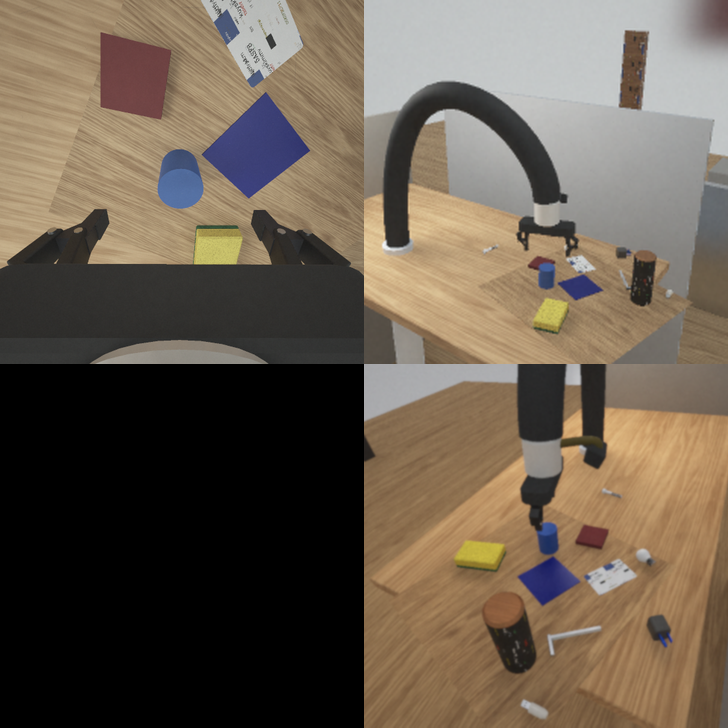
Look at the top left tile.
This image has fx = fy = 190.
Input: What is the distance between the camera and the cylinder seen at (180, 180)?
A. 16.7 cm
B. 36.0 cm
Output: A
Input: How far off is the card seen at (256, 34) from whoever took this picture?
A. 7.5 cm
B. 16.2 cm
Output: B
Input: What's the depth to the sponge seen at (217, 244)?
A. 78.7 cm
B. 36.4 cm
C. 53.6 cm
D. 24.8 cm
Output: D
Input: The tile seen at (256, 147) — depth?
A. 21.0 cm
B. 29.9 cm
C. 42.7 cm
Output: A
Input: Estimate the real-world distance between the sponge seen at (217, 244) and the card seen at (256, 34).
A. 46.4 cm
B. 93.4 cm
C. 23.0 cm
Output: C
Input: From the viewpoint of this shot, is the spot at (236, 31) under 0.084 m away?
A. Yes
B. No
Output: B
